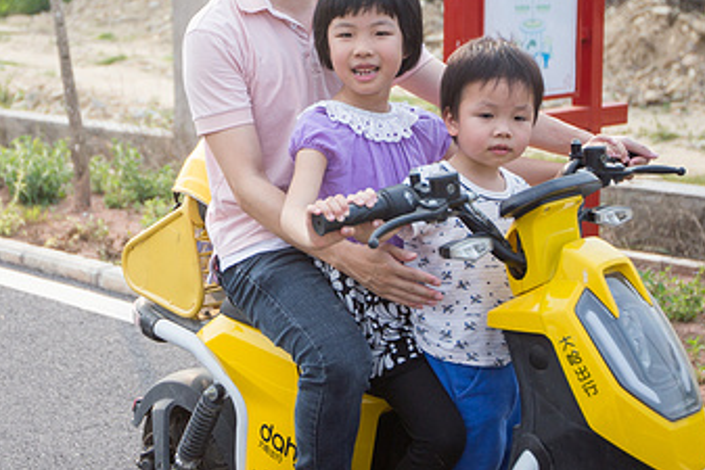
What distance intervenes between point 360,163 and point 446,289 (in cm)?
33

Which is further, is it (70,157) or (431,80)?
(70,157)

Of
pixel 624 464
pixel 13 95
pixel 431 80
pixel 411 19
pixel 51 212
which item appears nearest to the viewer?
pixel 624 464

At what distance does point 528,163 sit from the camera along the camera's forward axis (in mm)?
3007

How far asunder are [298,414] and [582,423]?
2.14 feet

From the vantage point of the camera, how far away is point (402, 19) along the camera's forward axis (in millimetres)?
2610

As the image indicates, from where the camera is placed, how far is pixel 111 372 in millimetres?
4743

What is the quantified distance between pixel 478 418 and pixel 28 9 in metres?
23.1

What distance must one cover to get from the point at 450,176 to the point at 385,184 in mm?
417

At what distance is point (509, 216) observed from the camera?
2.28 meters

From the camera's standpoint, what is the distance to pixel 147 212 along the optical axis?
6.91 meters

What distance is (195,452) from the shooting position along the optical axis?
3.08m

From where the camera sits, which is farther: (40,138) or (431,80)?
(40,138)

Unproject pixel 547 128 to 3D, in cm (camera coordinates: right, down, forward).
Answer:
(49, -27, 298)

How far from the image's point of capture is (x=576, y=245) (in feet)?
7.66

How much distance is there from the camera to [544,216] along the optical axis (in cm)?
231

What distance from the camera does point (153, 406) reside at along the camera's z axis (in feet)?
10.6

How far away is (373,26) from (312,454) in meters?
0.96

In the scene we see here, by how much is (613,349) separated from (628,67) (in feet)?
36.6

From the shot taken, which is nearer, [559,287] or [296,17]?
[559,287]

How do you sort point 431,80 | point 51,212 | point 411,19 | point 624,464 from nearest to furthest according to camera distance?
1. point 624,464
2. point 411,19
3. point 431,80
4. point 51,212

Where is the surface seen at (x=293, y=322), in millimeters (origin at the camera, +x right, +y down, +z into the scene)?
(-131, 195, 2582)

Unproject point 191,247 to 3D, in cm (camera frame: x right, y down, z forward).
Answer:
(-41, 3, 296)
